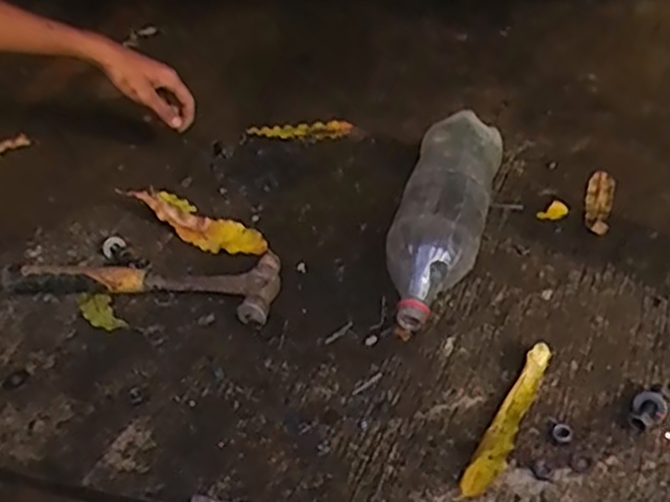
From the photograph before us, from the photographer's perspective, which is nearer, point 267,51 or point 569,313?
point 569,313

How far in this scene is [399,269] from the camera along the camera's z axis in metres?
0.727

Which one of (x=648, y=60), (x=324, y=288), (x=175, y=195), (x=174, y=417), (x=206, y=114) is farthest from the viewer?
(x=206, y=114)

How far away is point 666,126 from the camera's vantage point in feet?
2.903

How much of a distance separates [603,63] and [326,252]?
1.594 feet

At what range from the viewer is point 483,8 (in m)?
1.147

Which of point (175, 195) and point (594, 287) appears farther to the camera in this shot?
point (175, 195)

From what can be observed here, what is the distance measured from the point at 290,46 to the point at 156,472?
77.9cm

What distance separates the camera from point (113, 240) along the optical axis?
86.8 cm

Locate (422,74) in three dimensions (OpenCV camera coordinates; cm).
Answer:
(12.2, -24.6, 102.7)

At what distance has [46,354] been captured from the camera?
31.06 inches

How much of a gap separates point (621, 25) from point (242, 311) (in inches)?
27.65

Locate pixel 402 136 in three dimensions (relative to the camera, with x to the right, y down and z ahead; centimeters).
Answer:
(8.8, -14.8, 95.5)

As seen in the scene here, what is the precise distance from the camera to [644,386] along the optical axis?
656 millimetres

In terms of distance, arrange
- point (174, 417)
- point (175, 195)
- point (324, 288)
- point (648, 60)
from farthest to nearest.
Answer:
point (648, 60) > point (175, 195) > point (324, 288) > point (174, 417)

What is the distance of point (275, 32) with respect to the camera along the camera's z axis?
1.201 meters

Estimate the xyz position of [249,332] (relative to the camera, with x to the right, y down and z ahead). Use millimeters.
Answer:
(-90, 86, 774)

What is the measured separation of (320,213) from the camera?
0.881 m

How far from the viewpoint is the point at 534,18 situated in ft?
3.657

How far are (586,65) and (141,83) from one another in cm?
59.2

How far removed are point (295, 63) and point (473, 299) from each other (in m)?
0.633

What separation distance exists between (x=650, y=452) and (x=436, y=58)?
2.056ft

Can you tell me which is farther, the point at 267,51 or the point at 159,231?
the point at 267,51
